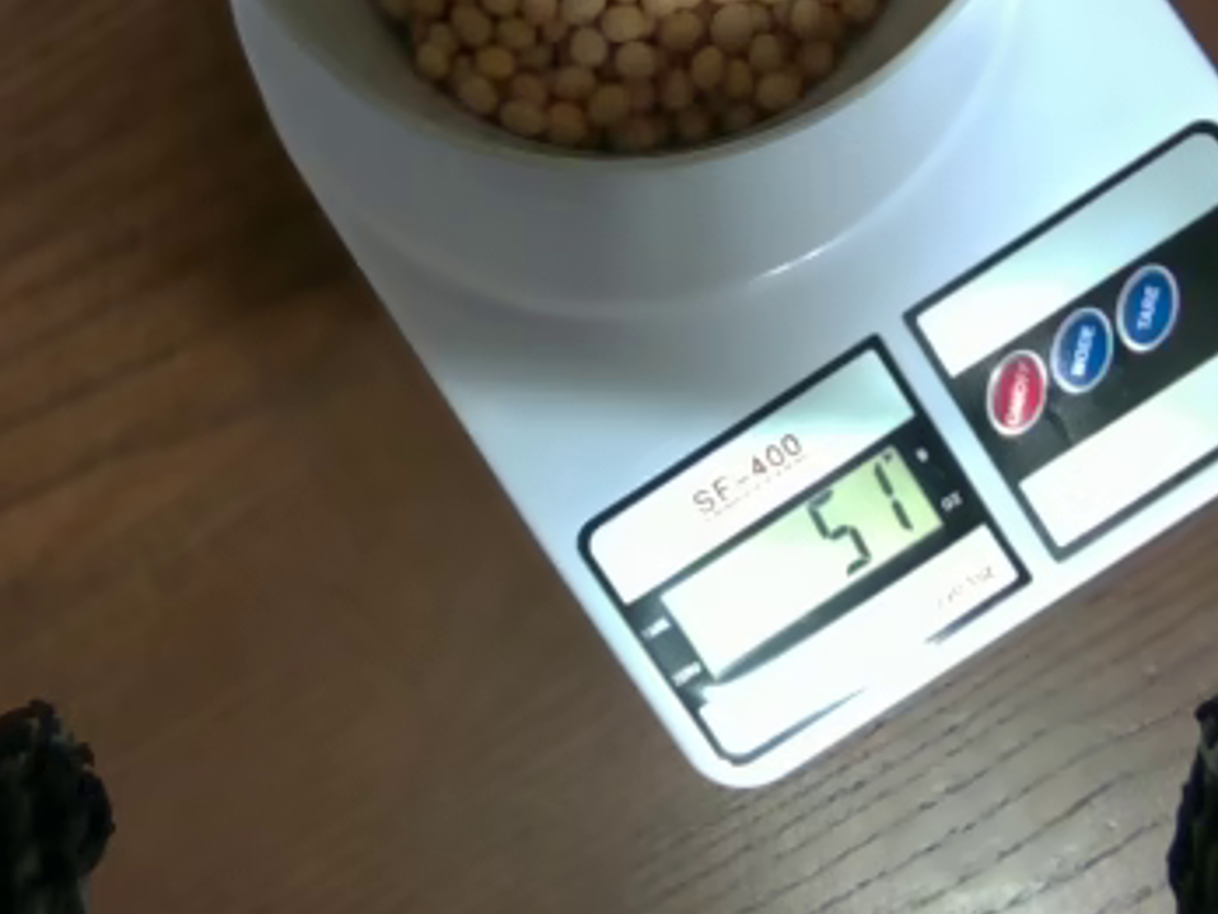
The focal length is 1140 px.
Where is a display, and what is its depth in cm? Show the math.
Position in the image: (866, 516)
Opposite edges: (687, 633), (920, 484)
Apparent size = sqrt((920 - 687)^2 + (633 - 484)^2) = 277 px
True size: about 5.1 cm
Depth = focal length * true size / apparent size = 1140 * 5.1 / 277 = 21.0 cm
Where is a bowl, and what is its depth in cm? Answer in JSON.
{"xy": [579, 232], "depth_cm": 17.2}
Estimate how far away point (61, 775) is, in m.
0.092
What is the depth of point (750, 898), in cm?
23.0
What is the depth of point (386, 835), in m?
0.234
